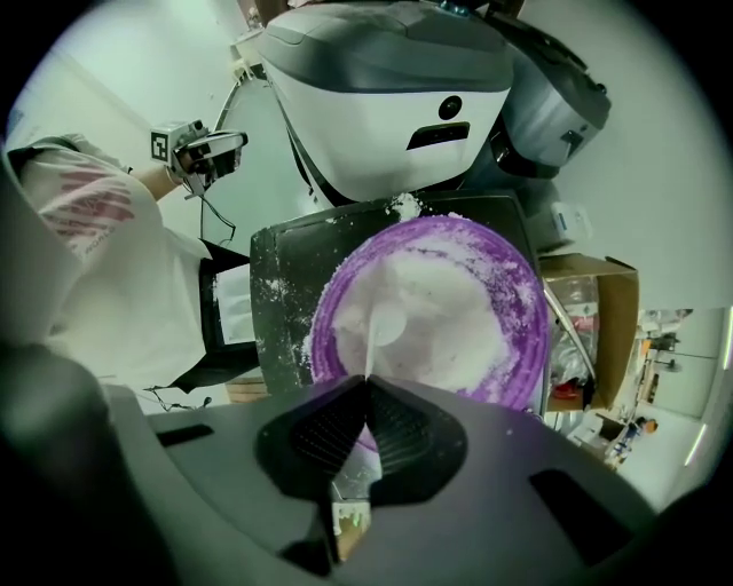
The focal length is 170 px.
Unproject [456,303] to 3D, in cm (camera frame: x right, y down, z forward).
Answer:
(8.8, 1.4, 15.5)

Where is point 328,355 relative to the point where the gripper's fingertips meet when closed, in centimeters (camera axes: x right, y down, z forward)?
(-1.8, -0.8, 0.5)

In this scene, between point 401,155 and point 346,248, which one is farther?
point 401,155

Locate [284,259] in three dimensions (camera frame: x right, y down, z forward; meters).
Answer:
(-0.133, -0.050, 0.266)

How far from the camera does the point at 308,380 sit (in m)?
0.250

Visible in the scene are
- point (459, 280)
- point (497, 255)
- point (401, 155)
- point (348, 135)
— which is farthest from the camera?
point (401, 155)

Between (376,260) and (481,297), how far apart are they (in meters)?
0.107

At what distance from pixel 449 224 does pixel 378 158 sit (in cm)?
30.6

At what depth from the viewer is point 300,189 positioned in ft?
4.099

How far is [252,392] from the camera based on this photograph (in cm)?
120.2

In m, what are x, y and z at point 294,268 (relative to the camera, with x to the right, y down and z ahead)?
(-0.113, -0.034, 0.265)

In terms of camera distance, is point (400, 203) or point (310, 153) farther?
point (310, 153)

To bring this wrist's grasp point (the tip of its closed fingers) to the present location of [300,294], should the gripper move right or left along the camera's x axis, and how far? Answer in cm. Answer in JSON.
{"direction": "left", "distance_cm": 9.5}

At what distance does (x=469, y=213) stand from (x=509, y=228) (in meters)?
0.089

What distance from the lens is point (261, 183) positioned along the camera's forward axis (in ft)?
4.257

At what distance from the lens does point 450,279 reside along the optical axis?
15.3cm

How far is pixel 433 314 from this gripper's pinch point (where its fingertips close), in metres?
0.093

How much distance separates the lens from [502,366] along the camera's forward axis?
0.394 feet

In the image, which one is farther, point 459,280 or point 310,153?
point 310,153

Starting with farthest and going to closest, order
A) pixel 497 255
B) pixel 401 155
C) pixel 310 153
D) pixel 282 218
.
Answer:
pixel 282 218 > pixel 310 153 > pixel 401 155 > pixel 497 255

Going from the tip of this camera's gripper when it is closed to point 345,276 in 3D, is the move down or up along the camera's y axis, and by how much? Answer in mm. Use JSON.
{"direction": "up", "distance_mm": 61}

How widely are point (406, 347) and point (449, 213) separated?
23.3 cm

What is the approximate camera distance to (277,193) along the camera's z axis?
4.169 ft

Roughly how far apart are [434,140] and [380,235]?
0.359 metres

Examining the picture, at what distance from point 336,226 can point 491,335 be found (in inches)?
10.09

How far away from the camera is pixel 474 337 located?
0.149 metres

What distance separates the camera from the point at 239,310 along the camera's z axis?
1.052ft
